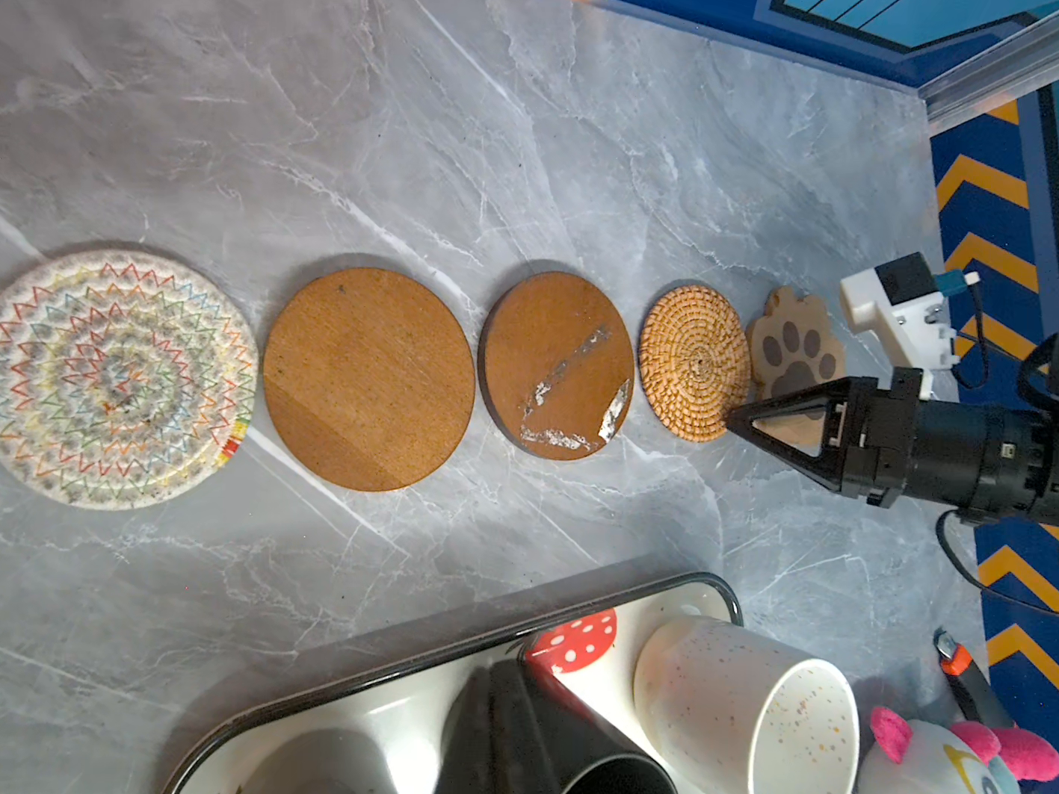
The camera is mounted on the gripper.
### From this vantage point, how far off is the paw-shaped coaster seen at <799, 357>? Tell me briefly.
About 41 cm.

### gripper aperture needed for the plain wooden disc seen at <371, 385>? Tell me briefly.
About 11 cm across.

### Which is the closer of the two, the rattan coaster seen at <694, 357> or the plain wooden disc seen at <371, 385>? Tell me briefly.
The plain wooden disc is closer.

